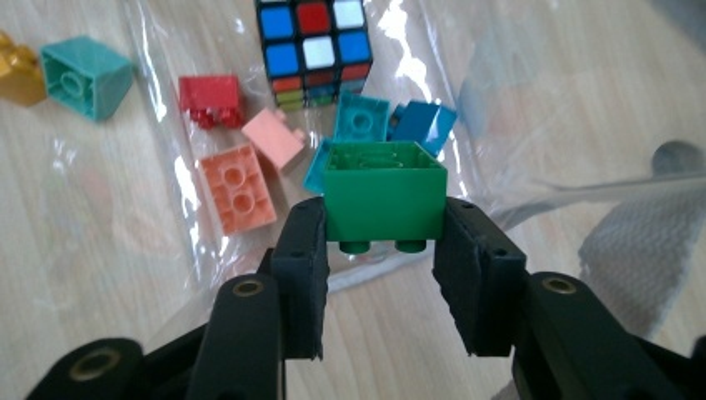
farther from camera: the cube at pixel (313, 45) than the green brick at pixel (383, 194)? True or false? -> true
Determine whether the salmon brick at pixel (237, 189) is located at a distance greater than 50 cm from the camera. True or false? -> false
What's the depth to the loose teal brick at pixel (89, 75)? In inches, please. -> I'd estimate 7.6 in.
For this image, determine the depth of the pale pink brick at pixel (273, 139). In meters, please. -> About 0.202 m from the camera.
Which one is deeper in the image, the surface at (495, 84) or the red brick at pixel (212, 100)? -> The surface at (495, 84) is the farther one.
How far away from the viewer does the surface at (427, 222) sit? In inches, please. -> I'd estimate 3.7 in.
